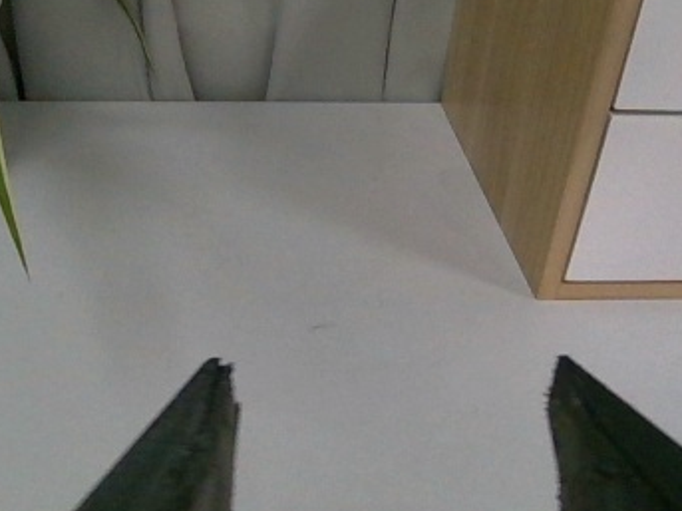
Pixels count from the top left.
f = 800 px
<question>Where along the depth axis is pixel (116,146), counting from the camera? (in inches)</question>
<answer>about 23.0 in</answer>
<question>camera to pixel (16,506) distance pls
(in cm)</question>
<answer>about 31.4 cm</answer>
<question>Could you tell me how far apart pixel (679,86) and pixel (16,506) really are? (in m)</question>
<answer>about 0.343 m</answer>
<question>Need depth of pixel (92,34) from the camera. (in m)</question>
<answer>about 0.588 m</answer>
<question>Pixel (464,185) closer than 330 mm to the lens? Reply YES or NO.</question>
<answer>NO</answer>
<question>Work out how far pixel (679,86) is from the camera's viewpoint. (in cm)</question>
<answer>about 37.3 cm</answer>
